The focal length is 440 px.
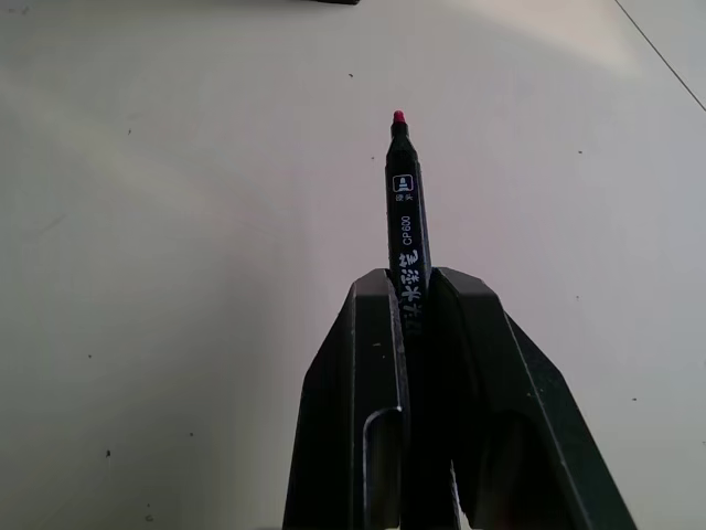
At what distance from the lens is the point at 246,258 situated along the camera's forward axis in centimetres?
14.7

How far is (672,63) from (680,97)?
0.085 ft

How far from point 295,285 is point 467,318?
0.08 m

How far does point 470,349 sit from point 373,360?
1.5 centimetres

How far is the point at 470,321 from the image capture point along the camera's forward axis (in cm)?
6.8

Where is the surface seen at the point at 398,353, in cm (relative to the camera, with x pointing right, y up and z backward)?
(0.8, -1.3, -6.4)

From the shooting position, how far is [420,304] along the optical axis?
0.278ft

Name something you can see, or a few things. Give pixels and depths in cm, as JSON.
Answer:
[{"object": "marker", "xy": [403, 220], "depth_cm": 9.4}]

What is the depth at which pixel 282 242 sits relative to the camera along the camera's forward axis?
0.15 metres

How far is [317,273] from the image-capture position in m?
0.14

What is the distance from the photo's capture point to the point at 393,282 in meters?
0.09

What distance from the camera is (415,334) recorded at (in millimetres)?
82

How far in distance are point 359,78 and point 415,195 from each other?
4.74 inches

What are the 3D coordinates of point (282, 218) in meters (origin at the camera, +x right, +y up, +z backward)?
(-0.023, 0.017, -0.155)

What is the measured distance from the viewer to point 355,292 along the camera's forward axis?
7.8 cm
